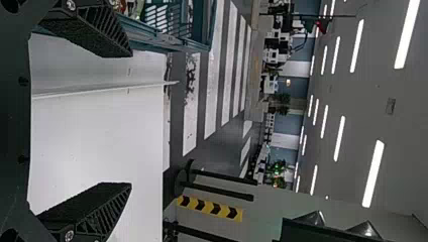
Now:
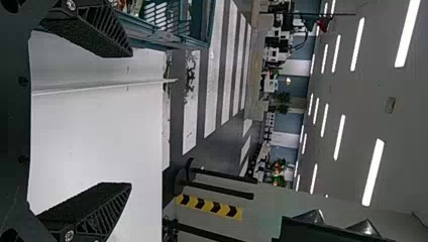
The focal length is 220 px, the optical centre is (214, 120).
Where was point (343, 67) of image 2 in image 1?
[343, 68]
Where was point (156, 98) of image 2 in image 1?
[157, 100]
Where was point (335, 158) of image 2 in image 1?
[335, 160]
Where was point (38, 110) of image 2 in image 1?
[40, 113]
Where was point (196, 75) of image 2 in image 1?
[196, 76]
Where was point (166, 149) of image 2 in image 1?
[166, 150]
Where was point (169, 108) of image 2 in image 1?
[169, 109]
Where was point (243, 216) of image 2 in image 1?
[243, 217]
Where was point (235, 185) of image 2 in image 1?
[235, 186]
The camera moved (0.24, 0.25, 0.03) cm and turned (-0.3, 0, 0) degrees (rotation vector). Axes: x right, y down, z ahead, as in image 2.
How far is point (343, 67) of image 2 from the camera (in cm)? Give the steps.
In image 1: (343, 68)
Lens distortion: small
Without the rotation = (343, 68) rotated by (0.3, 0, 0) degrees = (343, 67)
Shift in x = 343 - 343 = 0 px, too small to triangulate
Estimated depth ≈ 646.1 cm
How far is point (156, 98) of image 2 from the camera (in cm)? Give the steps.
In image 1: (157, 100)
Lens distortion: small
Without the rotation = (157, 100) rotated by (0.3, 0, 0) degrees = (157, 99)
Shift in x = 157 - 156 = 1 px, too small to triangulate
Estimated depth ≈ 56.3 cm
